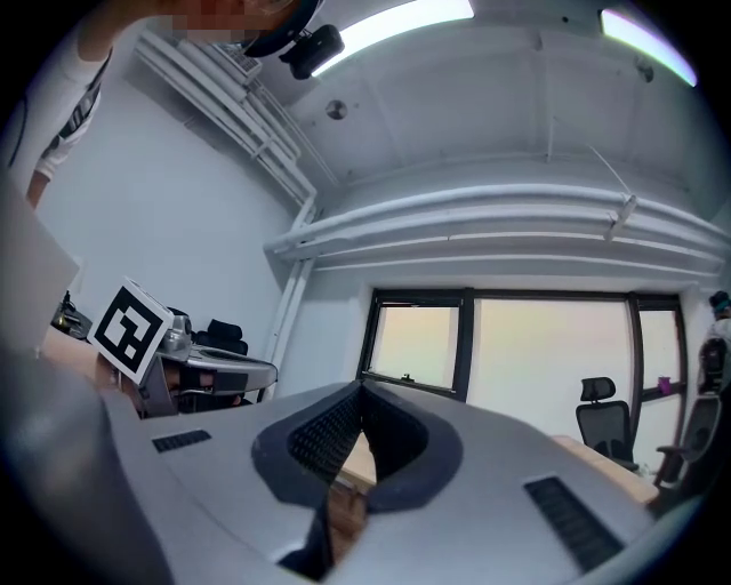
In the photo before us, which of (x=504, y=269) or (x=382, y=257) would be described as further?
(x=382, y=257)

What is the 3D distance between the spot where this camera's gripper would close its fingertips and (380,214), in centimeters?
110.8

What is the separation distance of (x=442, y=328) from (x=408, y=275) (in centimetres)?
54.5

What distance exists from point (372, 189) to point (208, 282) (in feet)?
6.628

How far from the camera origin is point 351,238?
53.14 inches

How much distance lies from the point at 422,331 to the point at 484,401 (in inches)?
29.77

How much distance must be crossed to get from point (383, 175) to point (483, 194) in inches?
58.98

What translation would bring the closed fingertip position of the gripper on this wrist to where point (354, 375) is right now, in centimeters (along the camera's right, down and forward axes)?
(-8.5, 66.9, 137.2)

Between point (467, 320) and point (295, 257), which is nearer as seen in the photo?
point (467, 320)

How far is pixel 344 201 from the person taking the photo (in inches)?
81.43

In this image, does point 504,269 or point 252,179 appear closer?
point 504,269

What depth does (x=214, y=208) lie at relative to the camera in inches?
48.18

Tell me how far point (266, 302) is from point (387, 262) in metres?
1.383

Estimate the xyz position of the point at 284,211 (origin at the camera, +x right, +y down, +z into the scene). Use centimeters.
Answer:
(-101.5, -106.7, 195.3)

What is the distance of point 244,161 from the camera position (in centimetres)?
139.4

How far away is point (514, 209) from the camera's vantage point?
77.2 cm

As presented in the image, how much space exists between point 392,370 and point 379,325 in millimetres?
454

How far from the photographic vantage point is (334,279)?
1766mm

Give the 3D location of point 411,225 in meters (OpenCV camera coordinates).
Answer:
(0.320, -0.478, 1.104)

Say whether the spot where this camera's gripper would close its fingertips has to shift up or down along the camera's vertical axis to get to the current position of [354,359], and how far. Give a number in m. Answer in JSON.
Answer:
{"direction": "down", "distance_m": 0.514}

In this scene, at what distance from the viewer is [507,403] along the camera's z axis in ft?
2.945

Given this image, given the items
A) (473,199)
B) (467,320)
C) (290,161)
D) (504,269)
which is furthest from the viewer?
(290,161)

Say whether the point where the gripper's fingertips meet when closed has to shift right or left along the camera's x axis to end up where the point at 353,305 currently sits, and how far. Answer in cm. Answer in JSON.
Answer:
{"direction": "left", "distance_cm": 9.3}

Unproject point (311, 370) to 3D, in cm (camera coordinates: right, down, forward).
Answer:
(-48.4, 68.0, 145.1)

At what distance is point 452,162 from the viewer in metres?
1.462

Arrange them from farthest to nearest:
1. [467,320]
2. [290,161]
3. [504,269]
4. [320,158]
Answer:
[320,158], [290,161], [467,320], [504,269]

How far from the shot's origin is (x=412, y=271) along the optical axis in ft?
4.461
